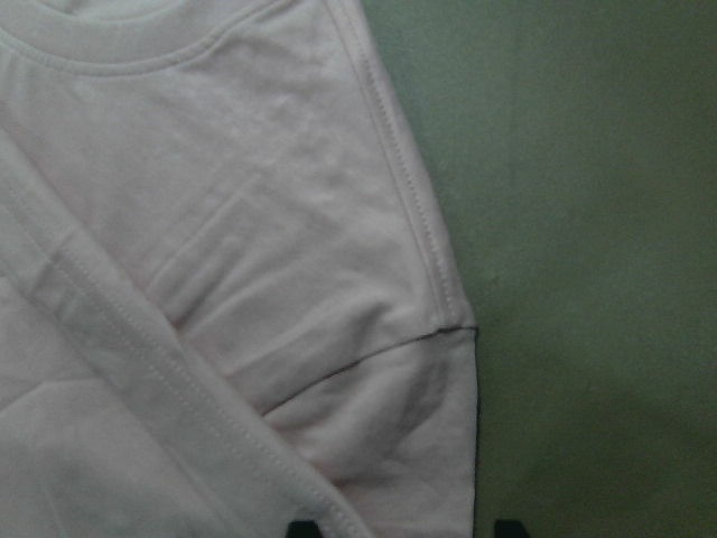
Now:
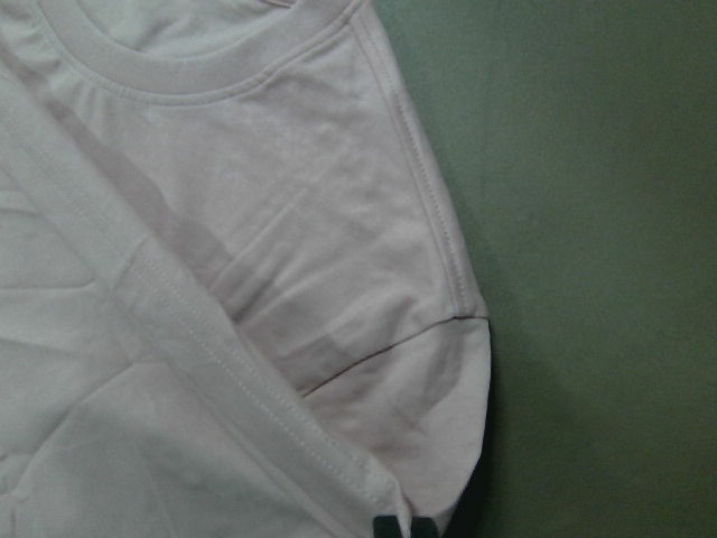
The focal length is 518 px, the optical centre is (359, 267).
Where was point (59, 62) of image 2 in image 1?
out of view
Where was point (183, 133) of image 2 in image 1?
[116, 109]
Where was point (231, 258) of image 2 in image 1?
[169, 256]
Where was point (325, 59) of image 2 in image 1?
[283, 20]
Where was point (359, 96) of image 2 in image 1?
[322, 63]
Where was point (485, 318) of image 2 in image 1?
[473, 329]
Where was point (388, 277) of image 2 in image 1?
[355, 279]
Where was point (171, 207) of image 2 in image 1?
[102, 196]
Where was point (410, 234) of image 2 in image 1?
[382, 227]
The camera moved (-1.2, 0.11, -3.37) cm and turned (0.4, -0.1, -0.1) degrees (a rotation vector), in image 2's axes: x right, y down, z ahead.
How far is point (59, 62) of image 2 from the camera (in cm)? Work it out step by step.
In image 1: out of view, so can't triangulate
Depth ≈ 23.6 cm
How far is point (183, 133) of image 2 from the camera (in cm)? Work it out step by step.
In image 1: (116, 109)
Lens distortion: small
Corrected for the turn = (116, 109) rotated by (-0.4, 0.1, 0.1) degrees = (118, 113)
Shift in x = 118 - 183 = -65 px
Pixels from centre = 118 - 359 = -241 px
Depth = (focal length × move right - pixels from centre × move ahead) / shift = (518 × (-1.2) - (-241) × (-3.37)) / (-65) = (-621.6 - 812.17) / (-65) = -1433.77 / (-65) = 22.1 cm
